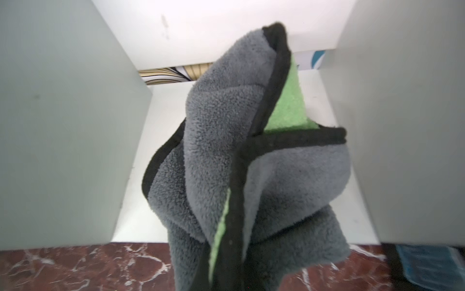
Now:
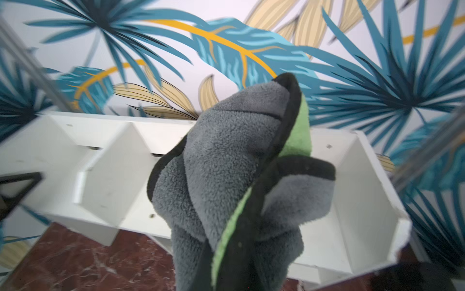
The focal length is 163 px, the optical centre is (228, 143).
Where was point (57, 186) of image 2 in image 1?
out of view
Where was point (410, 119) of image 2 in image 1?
out of view
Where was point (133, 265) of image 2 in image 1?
[76, 251]
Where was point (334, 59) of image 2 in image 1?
out of view
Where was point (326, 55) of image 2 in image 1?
out of view
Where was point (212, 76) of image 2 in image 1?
out of view
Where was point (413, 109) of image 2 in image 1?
out of view
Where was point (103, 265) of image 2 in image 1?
[37, 257]
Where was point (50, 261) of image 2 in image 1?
out of view
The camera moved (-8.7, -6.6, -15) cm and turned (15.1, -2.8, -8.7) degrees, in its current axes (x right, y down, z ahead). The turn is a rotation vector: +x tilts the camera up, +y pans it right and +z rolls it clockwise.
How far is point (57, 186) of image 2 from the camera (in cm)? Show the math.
Same point in image 1: out of view, so can't triangulate
Depth by eye ≈ 34.8 cm
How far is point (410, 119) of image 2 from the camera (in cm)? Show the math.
Same point in image 1: out of view, so can't triangulate
Depth by eye ≈ 44.4 cm
